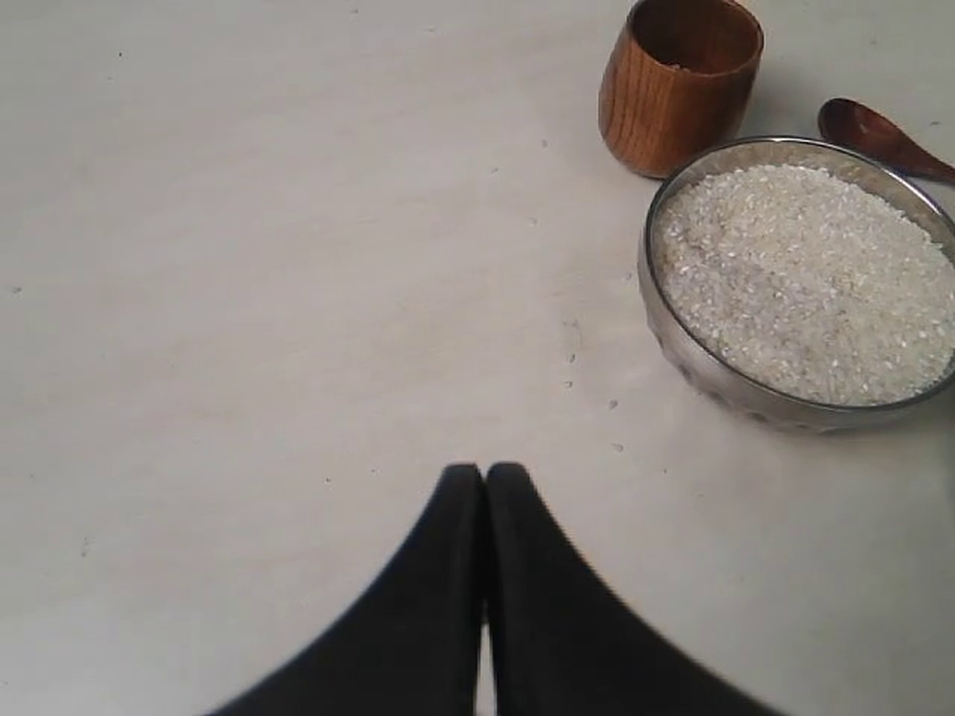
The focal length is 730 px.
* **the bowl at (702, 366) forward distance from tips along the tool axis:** 16.7 centimeters
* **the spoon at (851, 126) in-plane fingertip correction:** Right by 22.1 centimeters, then up by 2.8 centimeters
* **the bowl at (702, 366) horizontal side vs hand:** Right
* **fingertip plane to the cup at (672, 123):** 28.0 centimeters
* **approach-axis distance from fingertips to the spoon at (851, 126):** 35.2 centimeters
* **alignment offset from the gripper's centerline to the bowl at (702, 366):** Right by 8.8 centimeters, then down by 4.6 centimeters
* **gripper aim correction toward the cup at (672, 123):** Right by 9.7 centimeters, then up by 3.7 centimeters
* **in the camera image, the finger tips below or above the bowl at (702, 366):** Below
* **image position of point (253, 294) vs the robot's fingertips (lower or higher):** Higher
